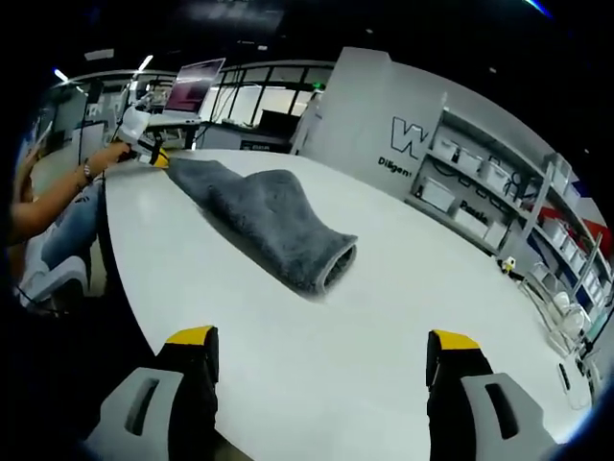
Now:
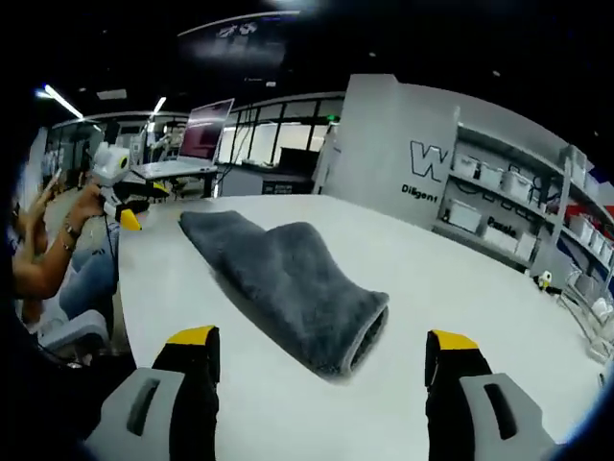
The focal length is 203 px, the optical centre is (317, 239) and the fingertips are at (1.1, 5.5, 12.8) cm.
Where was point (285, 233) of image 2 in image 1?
[268, 177]
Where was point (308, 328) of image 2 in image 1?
[287, 254]
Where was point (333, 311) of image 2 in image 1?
[309, 243]
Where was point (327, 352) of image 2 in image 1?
[304, 272]
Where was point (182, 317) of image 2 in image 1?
[169, 251]
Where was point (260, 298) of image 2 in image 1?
[246, 225]
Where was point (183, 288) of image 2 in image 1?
[171, 221]
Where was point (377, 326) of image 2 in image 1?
[346, 259]
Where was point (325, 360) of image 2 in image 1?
[302, 278]
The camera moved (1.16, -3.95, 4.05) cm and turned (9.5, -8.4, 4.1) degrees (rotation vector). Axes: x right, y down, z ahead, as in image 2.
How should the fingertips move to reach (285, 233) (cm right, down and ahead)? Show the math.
Match in image 1: (268, 177)
Lens distortion: too large to triangulate
Estimated depth ≈ 33.4 cm
Right of the camera = (x − centre x) × depth / focal length = (285 − 317) × 33.4 / 203 = -5.3 cm
Down from the camera = (y − centre y) × depth / focal length = (233 − 239) × 33.4 / 203 = -1.0 cm
From the fingertips = (right, down, depth) − fingertips = (-5.3, -1.0, 33.4) − (1.1, 5.5, 12.8) = (-6.4, -6.5, 20.6) cm
Between the fingers? no
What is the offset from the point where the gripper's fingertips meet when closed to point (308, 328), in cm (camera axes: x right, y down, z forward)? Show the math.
Match in image 1: (287, 254)
Lens distortion: too large to triangulate
Estimated depth ≈ 22.0 cm
Right of the camera ≈ -1.0 cm
Down from the camera ≈ 10.4 cm
From the fingertips = (right, down, depth) − fingertips = (-1.0, 10.4, 22.0) − (1.1, 5.5, 12.8) = (-2.1, 4.9, 9.2) cm
Between the fingers? no
